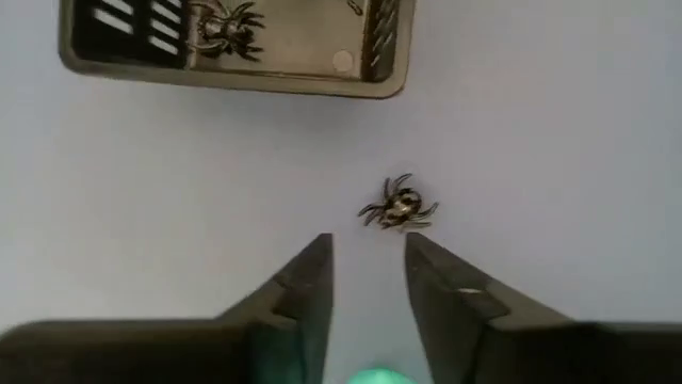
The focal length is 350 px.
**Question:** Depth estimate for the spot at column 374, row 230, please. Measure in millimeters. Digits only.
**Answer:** 163

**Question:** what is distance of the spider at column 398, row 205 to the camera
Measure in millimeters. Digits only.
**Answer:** 158

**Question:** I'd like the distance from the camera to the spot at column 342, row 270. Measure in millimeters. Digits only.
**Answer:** 167

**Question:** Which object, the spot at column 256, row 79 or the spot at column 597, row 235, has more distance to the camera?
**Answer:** spot at column 597, row 235

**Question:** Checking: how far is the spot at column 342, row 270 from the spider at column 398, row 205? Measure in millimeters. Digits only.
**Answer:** 41

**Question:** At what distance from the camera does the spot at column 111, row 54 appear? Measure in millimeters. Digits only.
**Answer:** 127

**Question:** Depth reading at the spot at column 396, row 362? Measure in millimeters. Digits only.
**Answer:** 167

